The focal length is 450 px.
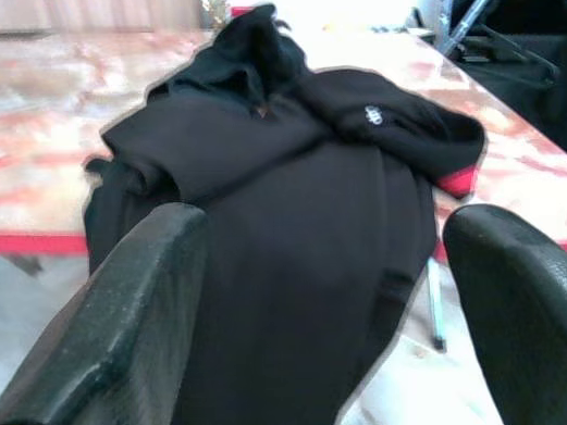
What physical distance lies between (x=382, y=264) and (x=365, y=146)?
11.8 cm

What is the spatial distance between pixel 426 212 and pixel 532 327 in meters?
0.25

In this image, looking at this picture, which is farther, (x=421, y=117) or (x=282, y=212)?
(x=421, y=117)

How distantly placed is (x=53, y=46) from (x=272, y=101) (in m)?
0.65

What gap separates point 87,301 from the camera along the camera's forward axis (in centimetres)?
6.4

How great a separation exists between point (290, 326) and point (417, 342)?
96.9cm

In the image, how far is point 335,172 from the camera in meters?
0.32

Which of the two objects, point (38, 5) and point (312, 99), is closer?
point (312, 99)

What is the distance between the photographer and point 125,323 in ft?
0.20

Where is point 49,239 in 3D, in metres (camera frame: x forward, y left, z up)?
(0.318, 0.163, -0.019)

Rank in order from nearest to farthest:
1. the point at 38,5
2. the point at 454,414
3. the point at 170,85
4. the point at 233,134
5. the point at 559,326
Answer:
the point at 559,326
the point at 233,134
the point at 170,85
the point at 454,414
the point at 38,5

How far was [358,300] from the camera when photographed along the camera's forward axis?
0.27 metres

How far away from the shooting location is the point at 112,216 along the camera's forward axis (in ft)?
0.92

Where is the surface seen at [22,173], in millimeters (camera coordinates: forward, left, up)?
(401, 231, 35)

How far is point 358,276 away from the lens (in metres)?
0.27

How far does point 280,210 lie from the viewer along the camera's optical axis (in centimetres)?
28.7

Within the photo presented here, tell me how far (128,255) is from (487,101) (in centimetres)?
57.3

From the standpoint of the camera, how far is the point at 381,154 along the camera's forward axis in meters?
0.34

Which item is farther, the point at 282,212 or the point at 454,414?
the point at 454,414

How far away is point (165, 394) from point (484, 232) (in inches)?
2.51

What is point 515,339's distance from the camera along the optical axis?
0.239ft

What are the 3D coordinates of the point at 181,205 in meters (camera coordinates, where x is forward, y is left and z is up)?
(0.097, 0.022, 0.001)

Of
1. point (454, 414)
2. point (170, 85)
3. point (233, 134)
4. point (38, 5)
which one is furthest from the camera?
point (38, 5)
